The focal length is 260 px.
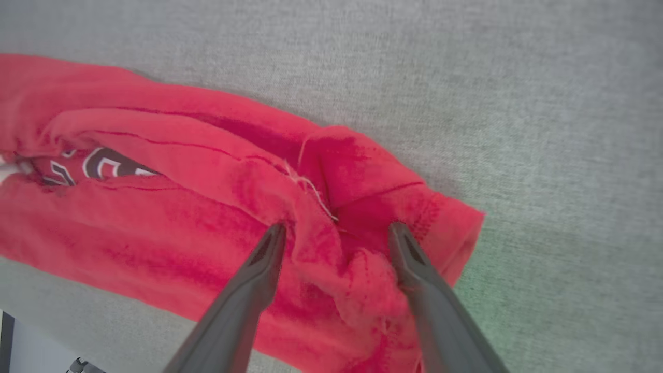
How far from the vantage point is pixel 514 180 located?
107 mm

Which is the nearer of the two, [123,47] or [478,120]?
[478,120]

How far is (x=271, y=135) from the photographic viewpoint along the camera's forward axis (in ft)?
0.389

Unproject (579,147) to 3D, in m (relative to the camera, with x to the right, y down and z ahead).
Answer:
(0.104, -0.016, 0.102)

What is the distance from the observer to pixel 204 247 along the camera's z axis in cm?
12.7

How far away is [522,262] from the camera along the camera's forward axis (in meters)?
0.106

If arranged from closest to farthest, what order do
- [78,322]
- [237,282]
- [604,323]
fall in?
1. [237,282]
2. [604,323]
3. [78,322]

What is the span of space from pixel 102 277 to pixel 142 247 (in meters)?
0.038

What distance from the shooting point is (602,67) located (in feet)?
0.333

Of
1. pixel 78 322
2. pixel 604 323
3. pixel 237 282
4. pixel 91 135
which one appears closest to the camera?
pixel 237 282

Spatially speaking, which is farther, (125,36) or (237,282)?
(125,36)

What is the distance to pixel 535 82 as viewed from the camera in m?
0.107

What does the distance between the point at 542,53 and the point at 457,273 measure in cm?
10.2

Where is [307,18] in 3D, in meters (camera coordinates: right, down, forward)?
(-0.012, -0.087, 0.131)

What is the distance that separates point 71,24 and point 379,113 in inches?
9.54

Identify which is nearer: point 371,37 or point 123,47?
point 371,37

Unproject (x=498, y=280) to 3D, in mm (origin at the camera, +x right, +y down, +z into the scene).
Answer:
(72, 41, 108)

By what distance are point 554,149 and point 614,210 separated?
3.4 cm

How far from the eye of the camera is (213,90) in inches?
5.03

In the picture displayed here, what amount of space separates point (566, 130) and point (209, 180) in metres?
0.156

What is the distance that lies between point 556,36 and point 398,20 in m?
0.069

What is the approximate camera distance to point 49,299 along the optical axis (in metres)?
0.193

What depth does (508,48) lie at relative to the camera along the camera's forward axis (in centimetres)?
11.0
